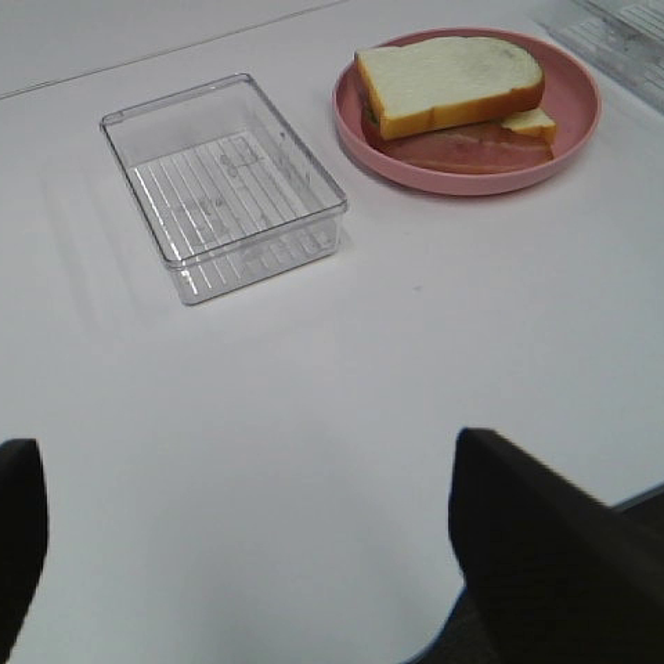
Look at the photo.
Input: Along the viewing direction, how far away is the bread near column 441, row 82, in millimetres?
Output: About 534 millimetres from the camera.
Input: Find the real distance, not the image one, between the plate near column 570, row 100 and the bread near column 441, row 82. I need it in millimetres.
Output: It comes to 117 millimetres.
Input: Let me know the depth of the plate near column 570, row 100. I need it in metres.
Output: About 0.563 metres from the camera.
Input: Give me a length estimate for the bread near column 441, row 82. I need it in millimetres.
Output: Roughly 134 millimetres at its longest.
